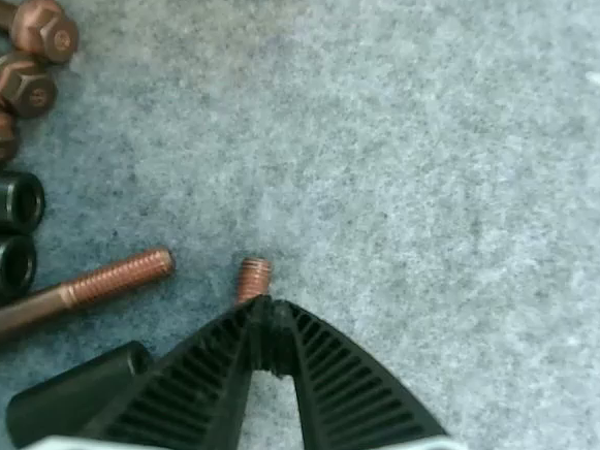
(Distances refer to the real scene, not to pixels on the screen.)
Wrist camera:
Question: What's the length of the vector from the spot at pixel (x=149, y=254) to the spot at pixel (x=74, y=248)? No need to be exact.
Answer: That's roughly 1 in.

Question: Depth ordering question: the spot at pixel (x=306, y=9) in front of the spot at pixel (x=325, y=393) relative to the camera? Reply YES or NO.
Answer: NO

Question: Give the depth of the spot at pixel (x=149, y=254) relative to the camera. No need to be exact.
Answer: I'd estimate 5 in.

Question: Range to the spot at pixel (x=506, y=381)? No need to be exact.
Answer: About 5 in.

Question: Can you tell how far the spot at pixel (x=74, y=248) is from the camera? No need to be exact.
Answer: About 6 in from the camera.

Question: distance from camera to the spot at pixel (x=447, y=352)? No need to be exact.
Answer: Looks like 5 in.

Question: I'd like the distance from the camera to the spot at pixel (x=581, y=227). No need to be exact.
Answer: Maybe 6 in.

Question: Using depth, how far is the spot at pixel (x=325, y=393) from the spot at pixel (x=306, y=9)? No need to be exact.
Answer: Straight line: 5 in.

